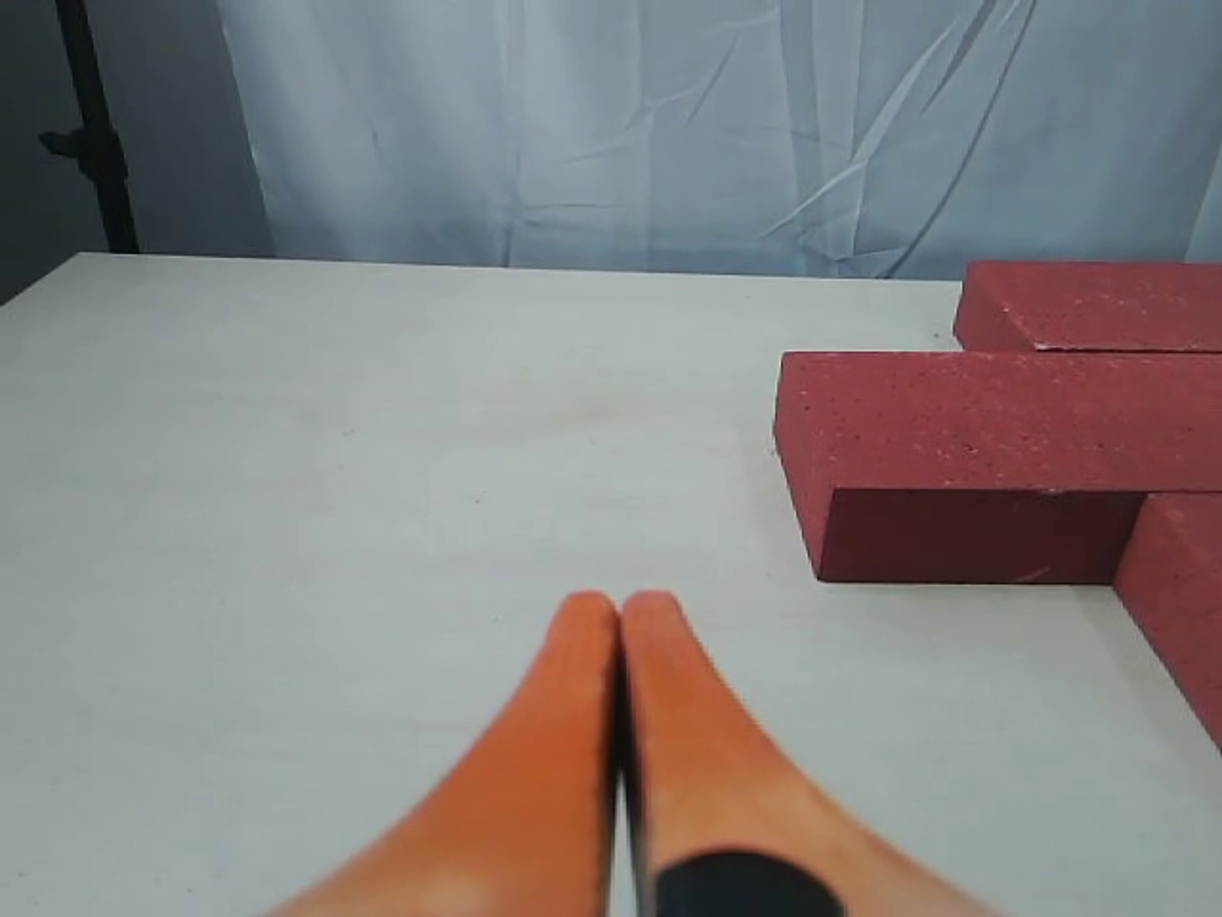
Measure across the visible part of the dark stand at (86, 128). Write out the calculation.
Actual span ≈ 5.6 cm
Endpoints: (41, 140), (111, 122)
Span in the image = √((111 − 41)² + (140 − 122)²) = 72 px
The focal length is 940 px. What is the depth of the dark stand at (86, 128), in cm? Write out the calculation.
Depth = focal length × actual span / span in the image = 940 × 5.6 / 72 = 73.1 cm
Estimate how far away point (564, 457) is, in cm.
48.1
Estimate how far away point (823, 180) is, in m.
0.706
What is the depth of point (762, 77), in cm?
67.4
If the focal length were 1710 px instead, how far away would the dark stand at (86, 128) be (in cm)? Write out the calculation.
Depth = focal length × actual span / span in the image = 1710 × 5.6 / 72 = 133.0 cm
